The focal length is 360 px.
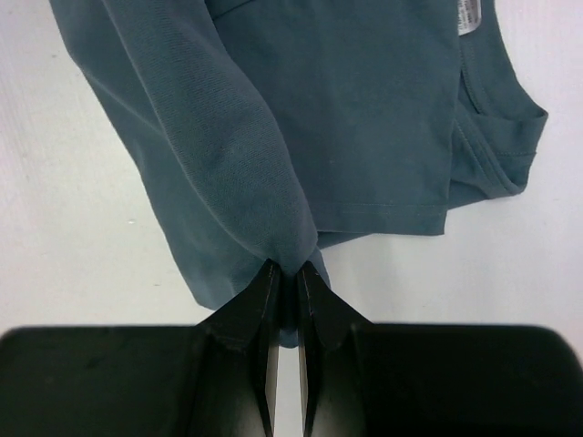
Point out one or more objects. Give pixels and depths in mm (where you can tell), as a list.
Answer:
- white label [469, 14]
- shirt [364, 109]: 252 mm
- stitched neckline [501, 146]: 253 mm

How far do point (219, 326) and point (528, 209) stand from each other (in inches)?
10.41

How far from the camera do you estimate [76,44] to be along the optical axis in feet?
0.55

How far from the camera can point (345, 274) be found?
27.8cm

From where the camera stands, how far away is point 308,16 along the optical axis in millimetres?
239

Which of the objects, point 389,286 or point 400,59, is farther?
point 389,286

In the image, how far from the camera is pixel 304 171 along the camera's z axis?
263 millimetres

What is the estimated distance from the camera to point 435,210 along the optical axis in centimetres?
26.1

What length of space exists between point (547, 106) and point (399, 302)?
17.4 cm

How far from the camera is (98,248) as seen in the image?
0.926 ft

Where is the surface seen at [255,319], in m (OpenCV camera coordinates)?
(-0.008, 0.024, 0.085)

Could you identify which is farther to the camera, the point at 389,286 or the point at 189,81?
the point at 389,286

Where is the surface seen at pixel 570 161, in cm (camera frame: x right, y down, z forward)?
(20.0, -3.9, 25.2)

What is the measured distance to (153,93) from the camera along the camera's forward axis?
0.443 ft

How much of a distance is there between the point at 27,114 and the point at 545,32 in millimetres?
367

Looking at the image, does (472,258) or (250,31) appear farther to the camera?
(472,258)

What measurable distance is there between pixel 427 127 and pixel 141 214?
0.22 metres

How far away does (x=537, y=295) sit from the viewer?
27.3cm
